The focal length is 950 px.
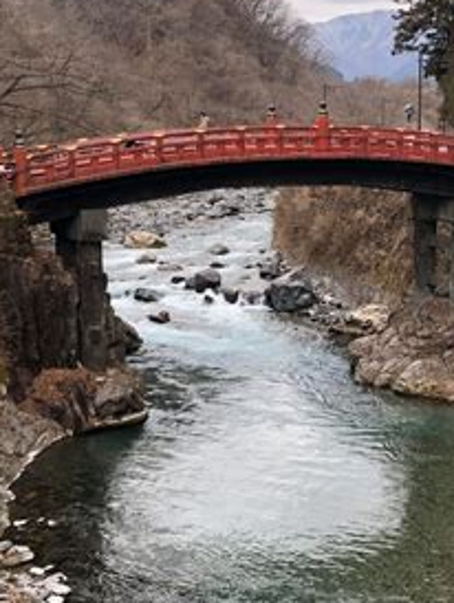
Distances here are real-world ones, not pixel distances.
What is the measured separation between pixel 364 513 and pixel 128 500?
523cm

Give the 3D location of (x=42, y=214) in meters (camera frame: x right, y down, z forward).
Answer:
(-5.38, -2.55, 28.35)

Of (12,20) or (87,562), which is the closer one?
(87,562)

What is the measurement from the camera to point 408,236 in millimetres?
41740

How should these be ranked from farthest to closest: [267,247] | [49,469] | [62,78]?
[267,247] → [62,78] → [49,469]

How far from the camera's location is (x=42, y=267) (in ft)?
90.1

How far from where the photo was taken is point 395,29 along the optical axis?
157 feet

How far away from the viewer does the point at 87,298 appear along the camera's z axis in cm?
2847

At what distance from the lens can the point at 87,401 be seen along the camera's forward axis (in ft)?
87.2

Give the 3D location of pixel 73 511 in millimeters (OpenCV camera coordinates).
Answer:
(-3235, 4478, 20356)

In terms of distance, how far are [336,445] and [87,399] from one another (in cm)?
702

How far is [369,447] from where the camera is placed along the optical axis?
2497 cm

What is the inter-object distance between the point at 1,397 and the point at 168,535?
21.5 ft

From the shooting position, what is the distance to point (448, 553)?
18406 mm

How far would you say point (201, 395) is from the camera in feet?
99.2

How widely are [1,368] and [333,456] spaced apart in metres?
8.68

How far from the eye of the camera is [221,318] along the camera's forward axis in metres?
42.4

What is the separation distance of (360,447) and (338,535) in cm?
583

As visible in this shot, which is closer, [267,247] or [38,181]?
[38,181]

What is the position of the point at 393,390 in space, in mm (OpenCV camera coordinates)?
(5462, 2932, 30745)

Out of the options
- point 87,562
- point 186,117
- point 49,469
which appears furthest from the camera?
point 186,117

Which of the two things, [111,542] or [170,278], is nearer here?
[111,542]

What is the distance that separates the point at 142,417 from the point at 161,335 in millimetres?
11385
